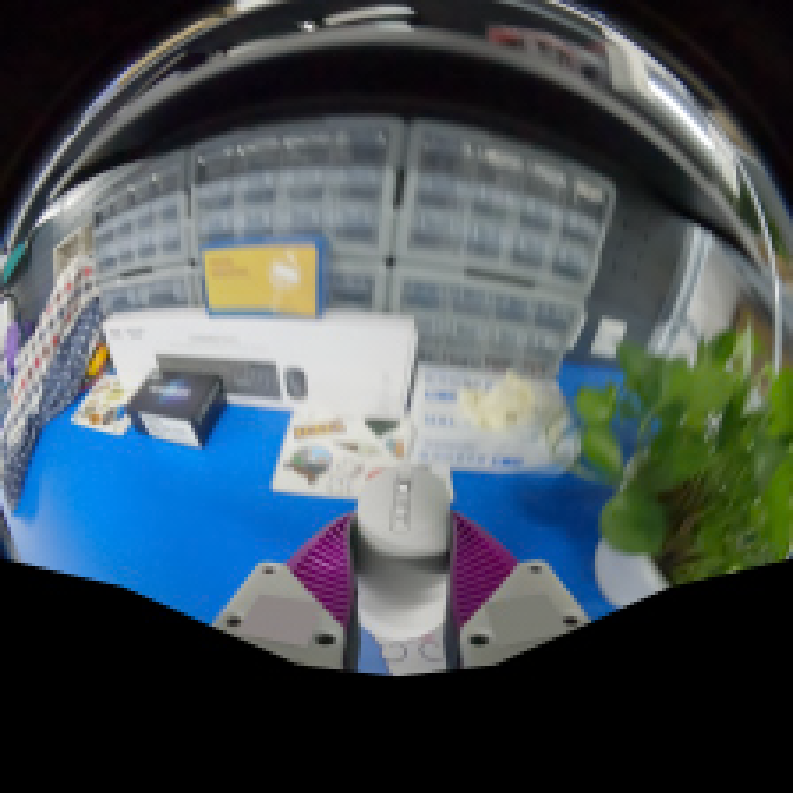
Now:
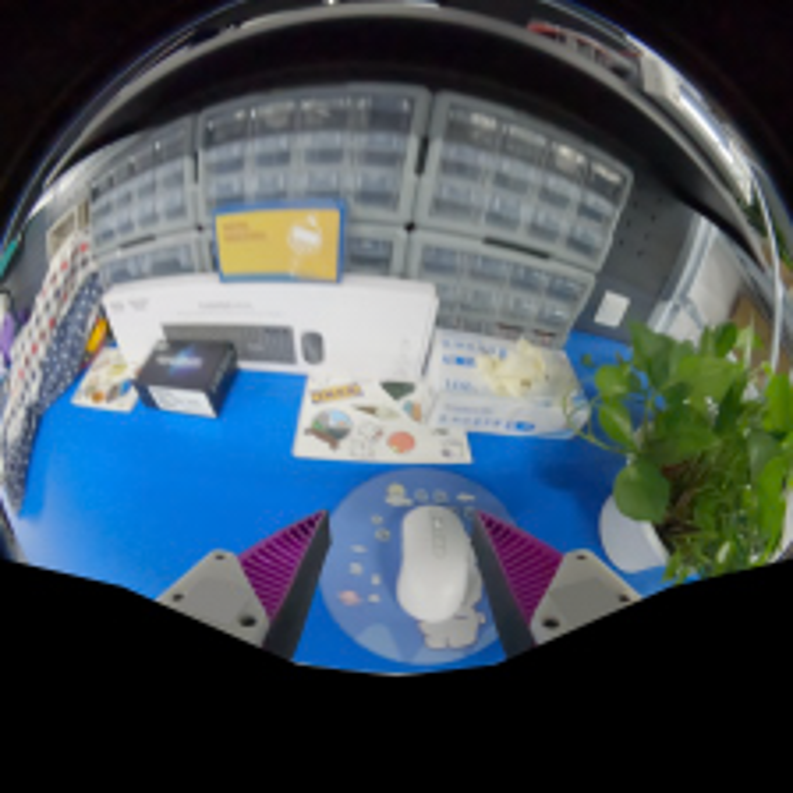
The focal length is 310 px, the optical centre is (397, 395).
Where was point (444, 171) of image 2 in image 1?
[422, 203]
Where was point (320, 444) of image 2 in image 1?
[298, 479]
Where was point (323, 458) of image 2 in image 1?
[301, 493]
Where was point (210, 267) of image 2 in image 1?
[201, 301]
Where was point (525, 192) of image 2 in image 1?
[505, 219]
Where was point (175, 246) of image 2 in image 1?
[170, 279]
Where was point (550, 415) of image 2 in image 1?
[539, 449]
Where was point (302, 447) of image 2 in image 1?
[281, 482]
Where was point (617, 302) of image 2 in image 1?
[614, 330]
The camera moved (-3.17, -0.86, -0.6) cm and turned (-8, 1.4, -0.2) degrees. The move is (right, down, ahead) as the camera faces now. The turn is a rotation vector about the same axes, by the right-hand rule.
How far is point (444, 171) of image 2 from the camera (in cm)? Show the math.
Same point in image 1: (422, 203)
Lens distortion: too large to triangulate
Estimated depth ≈ 27.9 cm
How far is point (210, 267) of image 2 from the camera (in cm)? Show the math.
Same point in image 1: (201, 301)
Lens distortion: too large to triangulate
Estimated depth ≈ 35.0 cm
